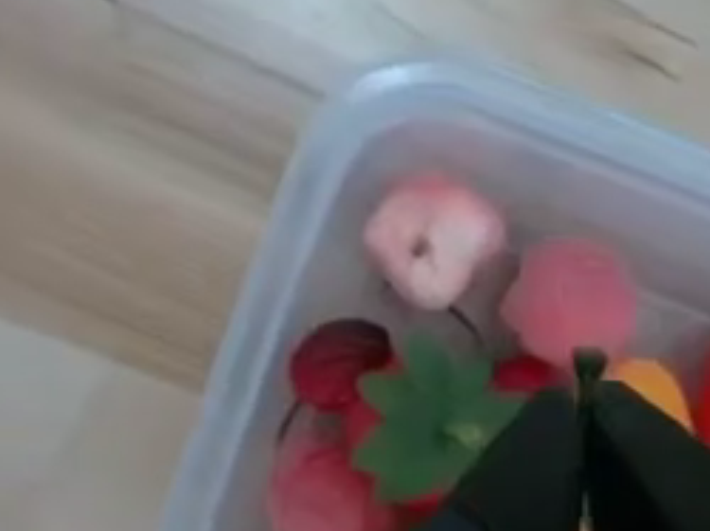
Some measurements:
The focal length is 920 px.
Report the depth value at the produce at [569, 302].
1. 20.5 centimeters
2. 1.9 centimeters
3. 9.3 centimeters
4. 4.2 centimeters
1

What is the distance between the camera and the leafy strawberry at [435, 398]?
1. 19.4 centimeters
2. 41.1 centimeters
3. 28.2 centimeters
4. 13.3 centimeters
1

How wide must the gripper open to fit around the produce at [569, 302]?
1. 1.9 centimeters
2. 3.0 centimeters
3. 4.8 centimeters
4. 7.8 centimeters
2

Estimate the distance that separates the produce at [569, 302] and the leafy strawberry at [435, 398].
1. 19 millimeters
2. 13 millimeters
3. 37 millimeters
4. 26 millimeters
3

